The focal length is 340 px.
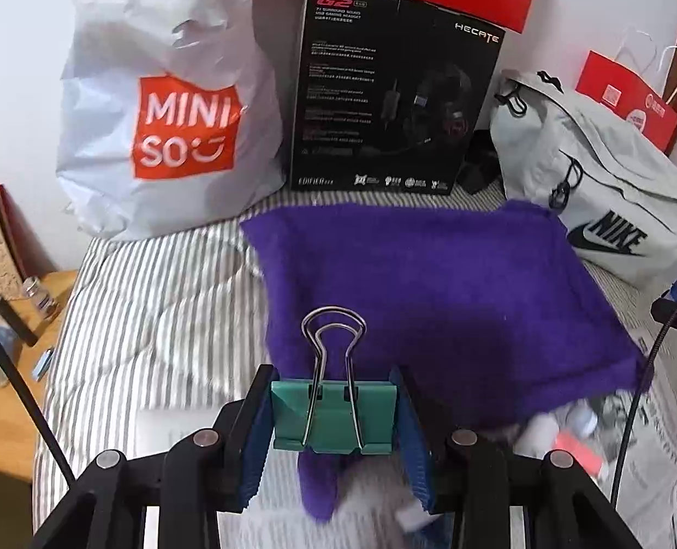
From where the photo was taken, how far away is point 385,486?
183 millimetres

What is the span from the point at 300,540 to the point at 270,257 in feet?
0.676

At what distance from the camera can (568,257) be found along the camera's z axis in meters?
0.328

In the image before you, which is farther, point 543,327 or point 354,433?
point 543,327

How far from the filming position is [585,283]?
0.990ft

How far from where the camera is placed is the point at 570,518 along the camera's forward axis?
0.138 feet

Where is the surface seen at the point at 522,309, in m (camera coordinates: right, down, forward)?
(0.182, 0.033, 0.294)

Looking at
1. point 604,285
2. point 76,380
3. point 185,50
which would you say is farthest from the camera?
point 604,285

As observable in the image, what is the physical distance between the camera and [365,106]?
31.3cm

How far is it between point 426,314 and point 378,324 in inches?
1.80

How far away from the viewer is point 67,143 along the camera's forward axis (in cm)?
20.8

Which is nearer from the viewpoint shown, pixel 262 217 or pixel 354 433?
pixel 354 433

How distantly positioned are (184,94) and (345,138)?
0.596ft

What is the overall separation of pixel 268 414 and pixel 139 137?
23.7cm

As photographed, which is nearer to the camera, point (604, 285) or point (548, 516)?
point (548, 516)

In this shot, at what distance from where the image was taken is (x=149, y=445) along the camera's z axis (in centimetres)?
17.4

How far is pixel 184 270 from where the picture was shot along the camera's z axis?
0.284 meters

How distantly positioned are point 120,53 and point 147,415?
260 mm

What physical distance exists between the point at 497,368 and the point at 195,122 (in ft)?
1.003

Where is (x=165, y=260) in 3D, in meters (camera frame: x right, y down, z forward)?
(-0.164, -0.015, 0.288)

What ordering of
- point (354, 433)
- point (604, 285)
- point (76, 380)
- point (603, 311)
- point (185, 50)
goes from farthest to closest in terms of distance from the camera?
point (604, 285) → point (603, 311) → point (76, 380) → point (185, 50) → point (354, 433)

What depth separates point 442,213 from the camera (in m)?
0.329

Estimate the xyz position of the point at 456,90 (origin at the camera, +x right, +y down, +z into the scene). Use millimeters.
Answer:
(128, -201, 309)
